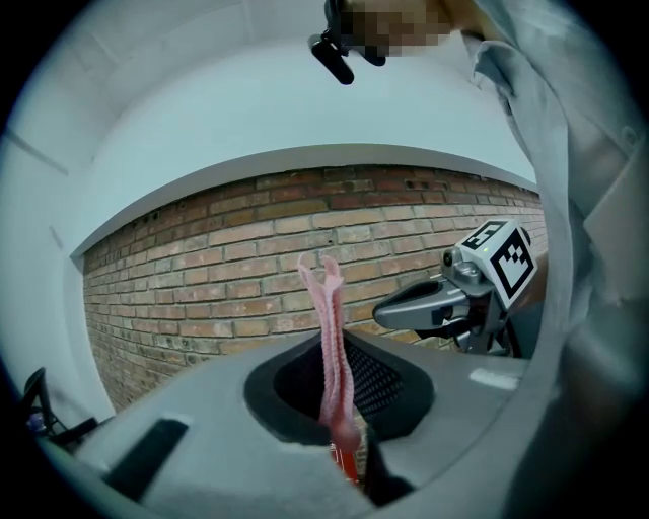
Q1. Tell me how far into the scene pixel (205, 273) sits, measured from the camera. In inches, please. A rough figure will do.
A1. approx. 17 inches

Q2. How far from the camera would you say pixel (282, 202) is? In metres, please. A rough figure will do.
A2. approx. 0.48 metres

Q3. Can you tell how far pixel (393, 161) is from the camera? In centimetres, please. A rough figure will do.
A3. approx. 46 centimetres

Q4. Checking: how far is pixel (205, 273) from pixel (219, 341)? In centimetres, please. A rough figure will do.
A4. approx. 23 centimetres

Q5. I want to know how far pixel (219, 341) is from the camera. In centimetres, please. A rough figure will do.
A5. approx. 40 centimetres

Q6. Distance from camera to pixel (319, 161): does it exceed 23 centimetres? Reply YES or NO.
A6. YES

